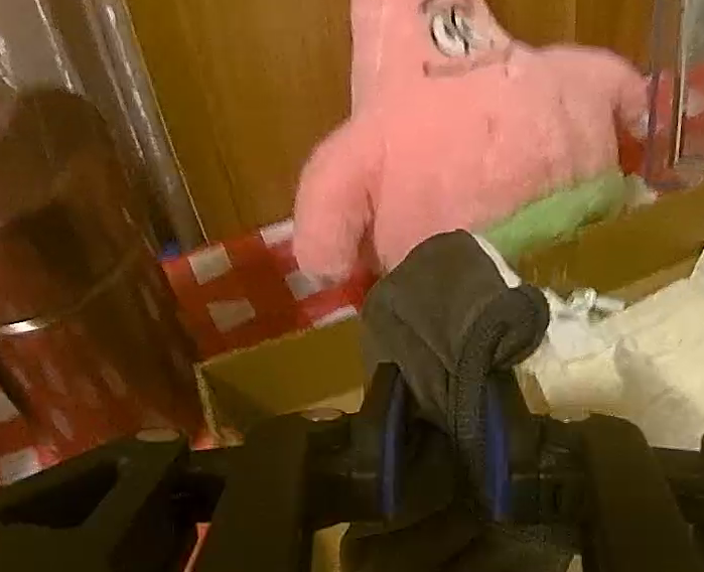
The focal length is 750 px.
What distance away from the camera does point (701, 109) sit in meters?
0.435

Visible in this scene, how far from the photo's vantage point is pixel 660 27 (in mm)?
416

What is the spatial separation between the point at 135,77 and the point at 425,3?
17.7 cm

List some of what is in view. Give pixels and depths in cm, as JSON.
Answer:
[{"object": "open cardboard box", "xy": [657, 233], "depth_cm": 40.3}]

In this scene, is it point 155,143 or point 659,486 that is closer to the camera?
point 659,486

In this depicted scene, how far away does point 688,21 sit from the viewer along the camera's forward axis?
1.340 feet

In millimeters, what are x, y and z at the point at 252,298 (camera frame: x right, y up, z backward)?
(-64, -8, -478)

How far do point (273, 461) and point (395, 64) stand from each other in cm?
32.2

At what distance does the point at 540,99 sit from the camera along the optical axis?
365 millimetres

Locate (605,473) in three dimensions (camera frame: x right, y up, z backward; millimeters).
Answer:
(30, -23, -86)

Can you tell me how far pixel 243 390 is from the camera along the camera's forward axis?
0.387m

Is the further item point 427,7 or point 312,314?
point 312,314

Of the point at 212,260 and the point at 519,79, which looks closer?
the point at 519,79

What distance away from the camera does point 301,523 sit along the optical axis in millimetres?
79

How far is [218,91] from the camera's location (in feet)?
1.454

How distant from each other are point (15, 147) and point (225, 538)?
27.6 centimetres

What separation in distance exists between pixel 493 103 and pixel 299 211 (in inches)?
4.44

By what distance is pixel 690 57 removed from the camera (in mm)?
420
